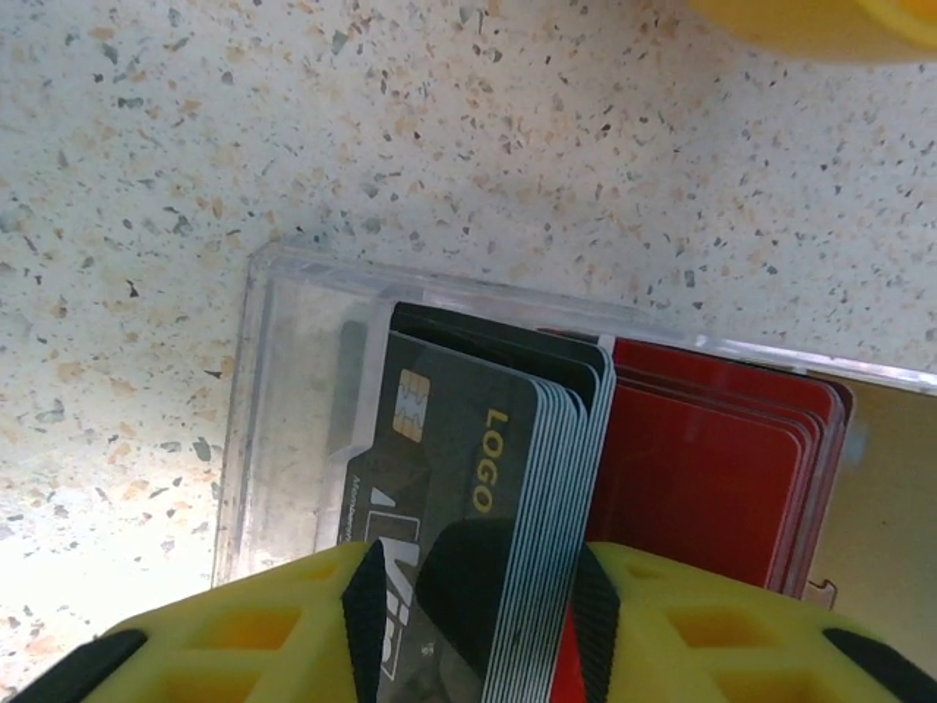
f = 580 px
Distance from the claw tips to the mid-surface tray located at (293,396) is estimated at six centimetres.
